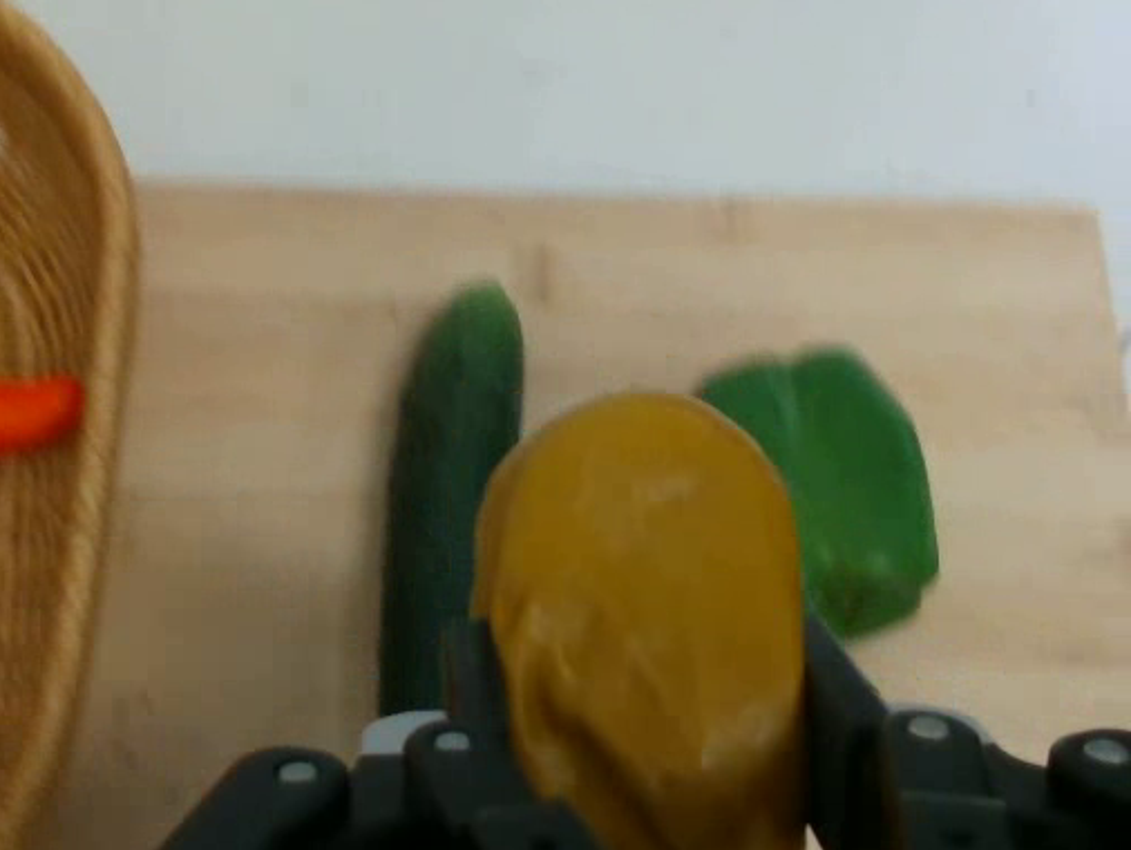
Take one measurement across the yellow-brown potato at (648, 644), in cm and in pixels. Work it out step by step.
Real span: about 3.9 cm
Opposite edges: (497, 644), (803, 644)
Span in the image = 803 - 497 = 306 px
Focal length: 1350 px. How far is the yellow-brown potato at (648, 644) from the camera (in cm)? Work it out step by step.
Distance from the camera = focal length * real span / span in the image = 1350 * 3.9 / 306 = 17.2 cm
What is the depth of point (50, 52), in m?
0.395
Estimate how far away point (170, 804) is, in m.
0.383
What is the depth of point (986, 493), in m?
0.420
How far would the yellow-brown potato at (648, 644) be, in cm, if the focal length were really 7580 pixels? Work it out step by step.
Distance from the camera = focal length * real span / span in the image = 7580 * 3.9 / 306 = 96.6 cm
